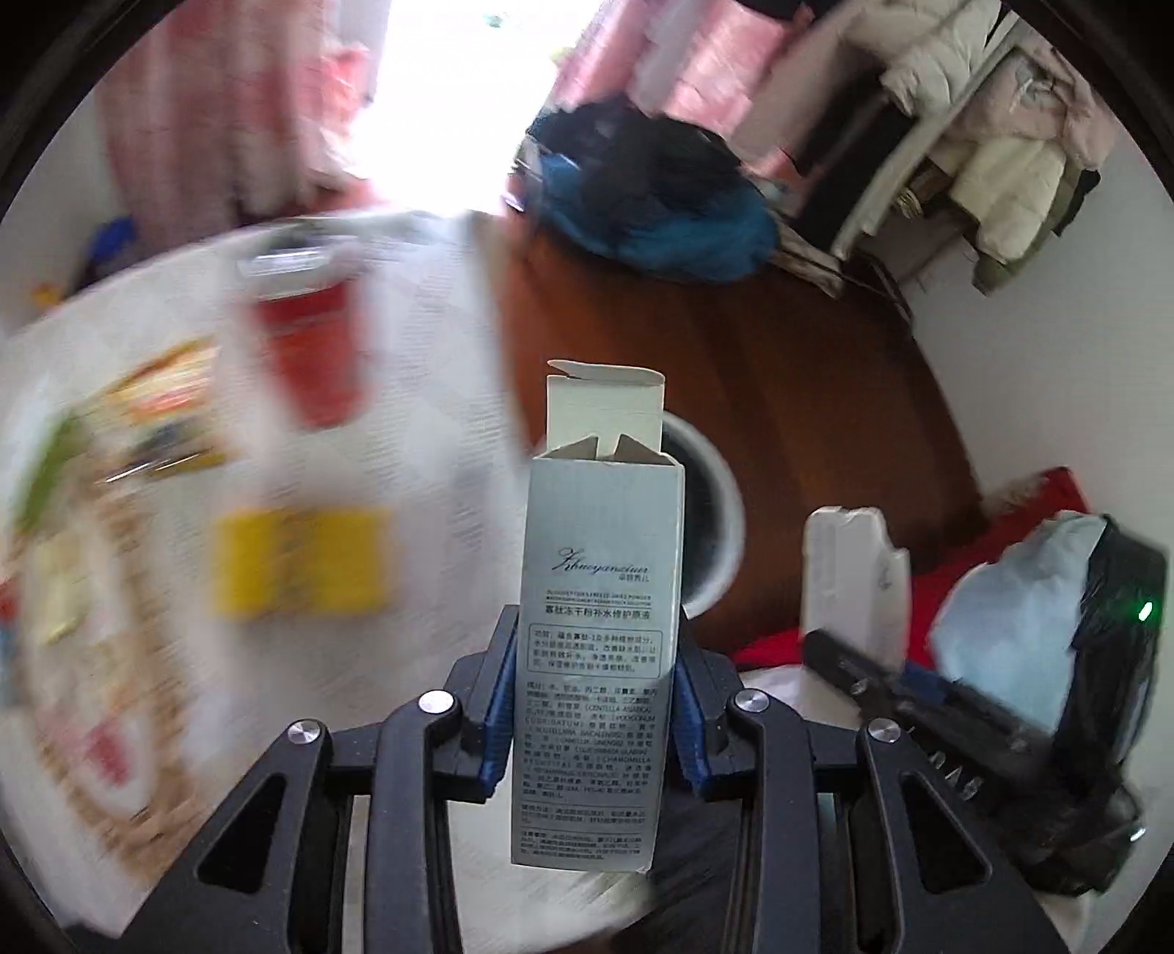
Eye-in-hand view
The trash bin at (716, 514) to the red cup at (316, 353), how far, in millimeters? A rough figure will do.
451 mm
Determine whether the grey carton at (599, 632) is narrower than 20 mm.
no
The yellow pack at (301, 562) or the table at (441, 368): which one is farther away from the camera?
the table
Who's farther from the camera here, the red cup at (316, 353) or the trash bin at (716, 514)?
the trash bin
